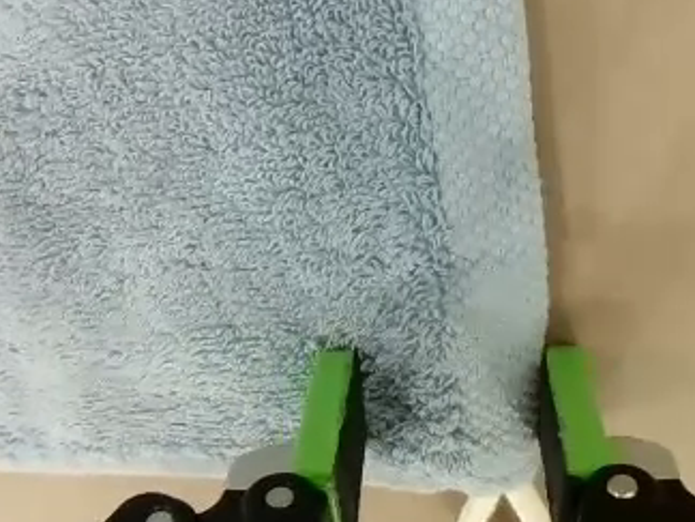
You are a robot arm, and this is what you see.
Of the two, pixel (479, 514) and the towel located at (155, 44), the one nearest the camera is the towel located at (155, 44).
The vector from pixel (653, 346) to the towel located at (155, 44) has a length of 4.4 inches.
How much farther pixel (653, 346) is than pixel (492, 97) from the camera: 0.8 inches.
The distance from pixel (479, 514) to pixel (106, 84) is 4.8 inches.
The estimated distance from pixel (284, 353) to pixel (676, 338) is 3.1 inches.
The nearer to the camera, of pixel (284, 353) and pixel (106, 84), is pixel (106, 84).
